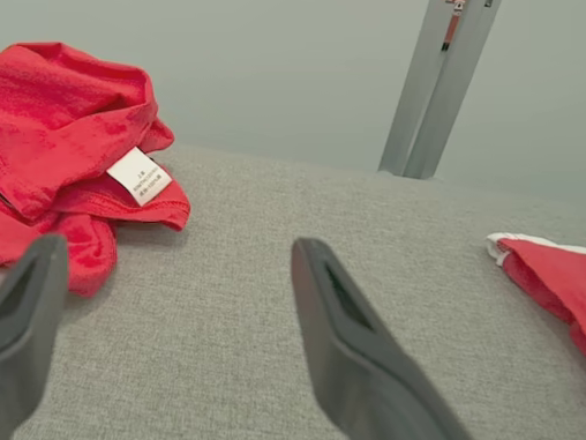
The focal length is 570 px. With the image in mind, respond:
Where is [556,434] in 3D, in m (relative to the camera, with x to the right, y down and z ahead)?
(0.111, 0.093, 0.270)

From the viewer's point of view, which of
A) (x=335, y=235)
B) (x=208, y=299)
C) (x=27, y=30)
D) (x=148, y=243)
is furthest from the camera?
(x=27, y=30)

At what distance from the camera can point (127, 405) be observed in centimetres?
22.7

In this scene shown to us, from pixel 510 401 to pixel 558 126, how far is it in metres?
0.598

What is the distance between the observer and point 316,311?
0.307 feet

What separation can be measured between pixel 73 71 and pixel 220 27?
0.374 m

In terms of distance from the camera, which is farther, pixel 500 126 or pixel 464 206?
pixel 500 126

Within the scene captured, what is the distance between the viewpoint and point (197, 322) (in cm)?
27.6

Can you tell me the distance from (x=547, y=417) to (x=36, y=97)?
321mm

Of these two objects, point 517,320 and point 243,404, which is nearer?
point 243,404

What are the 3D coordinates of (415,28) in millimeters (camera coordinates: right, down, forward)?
(141, -228, 720)

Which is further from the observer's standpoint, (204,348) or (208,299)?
(208,299)

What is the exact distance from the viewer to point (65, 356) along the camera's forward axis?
239 mm

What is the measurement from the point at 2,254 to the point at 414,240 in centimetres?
25.8

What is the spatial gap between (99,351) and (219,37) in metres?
0.539

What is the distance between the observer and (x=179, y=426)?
0.226m

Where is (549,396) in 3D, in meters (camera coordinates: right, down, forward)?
(0.115, 0.081, 0.288)

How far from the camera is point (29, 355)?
3.01 inches

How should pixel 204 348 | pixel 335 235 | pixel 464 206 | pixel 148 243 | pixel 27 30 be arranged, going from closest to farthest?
pixel 204 348 < pixel 148 243 < pixel 335 235 < pixel 464 206 < pixel 27 30

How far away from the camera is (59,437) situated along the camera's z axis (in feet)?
0.680

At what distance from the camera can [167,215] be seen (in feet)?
1.029

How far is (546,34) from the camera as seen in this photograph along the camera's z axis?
73.6 centimetres

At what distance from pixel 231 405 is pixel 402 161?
24.07 inches
